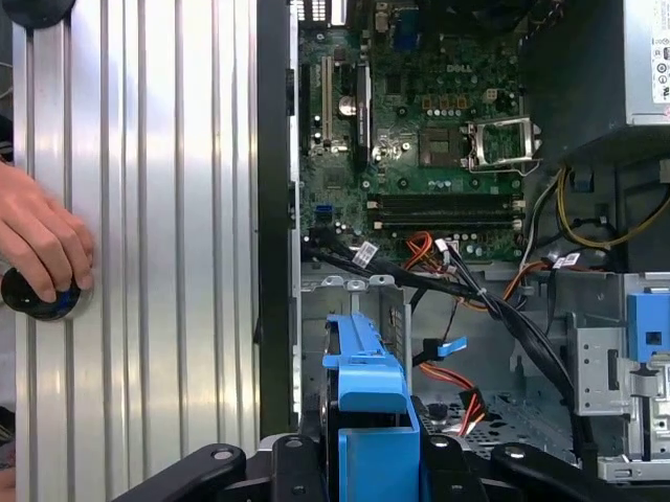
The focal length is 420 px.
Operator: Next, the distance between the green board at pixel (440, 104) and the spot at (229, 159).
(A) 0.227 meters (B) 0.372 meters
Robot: A
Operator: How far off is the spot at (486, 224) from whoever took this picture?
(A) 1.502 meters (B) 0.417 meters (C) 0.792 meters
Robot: B
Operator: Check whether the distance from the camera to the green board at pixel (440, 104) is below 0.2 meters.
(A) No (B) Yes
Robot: A
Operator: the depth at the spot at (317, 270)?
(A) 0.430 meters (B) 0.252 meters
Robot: A
